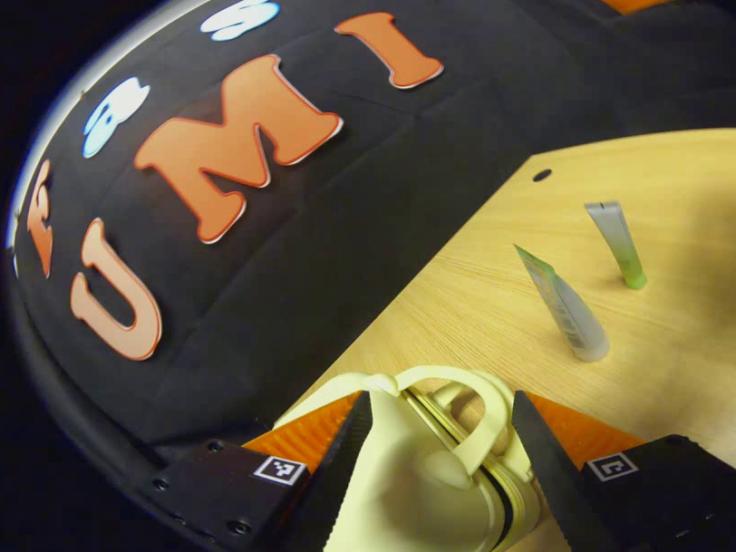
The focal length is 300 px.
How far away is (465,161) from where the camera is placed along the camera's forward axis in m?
0.618

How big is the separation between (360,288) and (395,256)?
11.1cm

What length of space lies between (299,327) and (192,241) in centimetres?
30.9

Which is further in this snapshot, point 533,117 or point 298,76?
point 533,117

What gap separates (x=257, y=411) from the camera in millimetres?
611

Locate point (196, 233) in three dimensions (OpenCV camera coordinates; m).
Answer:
(-0.357, -0.092, 0.512)

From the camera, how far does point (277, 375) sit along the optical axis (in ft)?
2.023

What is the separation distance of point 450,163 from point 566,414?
64.6 cm

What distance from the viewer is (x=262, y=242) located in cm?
55.3

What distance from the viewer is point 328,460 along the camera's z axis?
8.2 cm

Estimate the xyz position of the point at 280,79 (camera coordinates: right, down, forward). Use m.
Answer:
(-0.219, -0.456, 0.460)

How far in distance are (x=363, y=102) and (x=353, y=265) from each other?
400 millimetres

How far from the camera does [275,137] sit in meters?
0.498

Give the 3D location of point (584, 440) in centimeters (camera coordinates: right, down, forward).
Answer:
(7.2, 7.0, 6.7)

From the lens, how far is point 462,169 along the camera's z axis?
622 mm

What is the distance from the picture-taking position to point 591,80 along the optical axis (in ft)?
1.686

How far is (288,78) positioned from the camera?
463 millimetres

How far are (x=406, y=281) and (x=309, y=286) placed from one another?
0.710 feet

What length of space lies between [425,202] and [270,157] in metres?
0.353
